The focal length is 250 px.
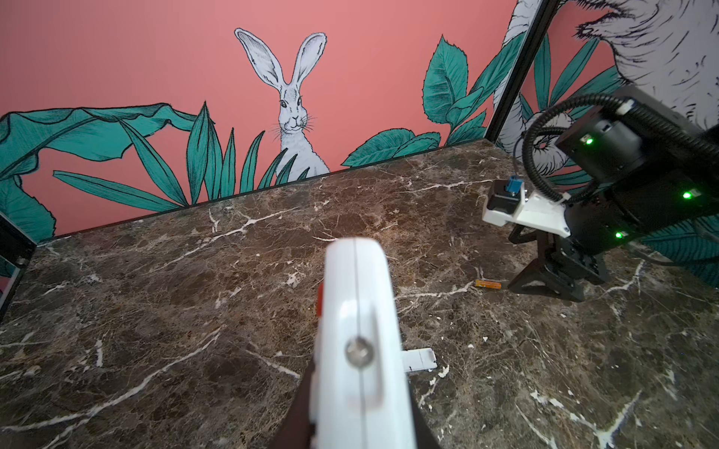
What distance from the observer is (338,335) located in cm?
6.5

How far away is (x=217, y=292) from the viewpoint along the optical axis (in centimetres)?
40.8

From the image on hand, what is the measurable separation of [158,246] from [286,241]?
228 millimetres

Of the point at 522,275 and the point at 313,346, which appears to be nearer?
the point at 522,275

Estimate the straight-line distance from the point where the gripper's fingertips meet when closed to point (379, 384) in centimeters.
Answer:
3.9

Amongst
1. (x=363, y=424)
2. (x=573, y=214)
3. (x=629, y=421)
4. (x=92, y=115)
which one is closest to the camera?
(x=363, y=424)

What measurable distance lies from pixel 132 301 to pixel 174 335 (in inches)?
3.86

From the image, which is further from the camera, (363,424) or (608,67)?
(608,67)

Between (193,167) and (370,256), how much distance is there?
0.568 metres

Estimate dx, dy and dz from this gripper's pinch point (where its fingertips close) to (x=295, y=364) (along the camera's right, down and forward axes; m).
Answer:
(-0.076, 0.138, 0.250)

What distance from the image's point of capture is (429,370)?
34.7cm

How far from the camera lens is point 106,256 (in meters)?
0.444

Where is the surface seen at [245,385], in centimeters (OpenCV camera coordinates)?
(-13.7, 20.3, 32.4)

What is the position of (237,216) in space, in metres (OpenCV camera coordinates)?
(-0.238, -0.001, 0.527)

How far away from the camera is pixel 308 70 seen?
0.515 metres

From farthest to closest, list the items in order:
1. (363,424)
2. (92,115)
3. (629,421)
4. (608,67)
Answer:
(608,67), (92,115), (629,421), (363,424)

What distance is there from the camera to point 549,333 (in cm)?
39.0

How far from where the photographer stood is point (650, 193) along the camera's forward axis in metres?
0.235

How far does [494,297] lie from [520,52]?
680 millimetres

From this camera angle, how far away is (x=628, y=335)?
39.6 centimetres

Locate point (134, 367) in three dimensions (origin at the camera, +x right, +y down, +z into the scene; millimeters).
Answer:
(-285, 186, 330)

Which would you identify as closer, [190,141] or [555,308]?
[555,308]

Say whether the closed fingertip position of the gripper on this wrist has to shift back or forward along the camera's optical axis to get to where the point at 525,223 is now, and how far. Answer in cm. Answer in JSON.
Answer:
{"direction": "forward", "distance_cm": 21.5}

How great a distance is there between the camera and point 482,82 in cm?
73.1

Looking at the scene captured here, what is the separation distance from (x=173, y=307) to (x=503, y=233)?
0.620 metres

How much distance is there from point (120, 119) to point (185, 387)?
41.4cm

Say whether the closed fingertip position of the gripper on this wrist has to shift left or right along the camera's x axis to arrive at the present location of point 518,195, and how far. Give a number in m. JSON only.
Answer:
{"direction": "right", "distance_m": 0.206}
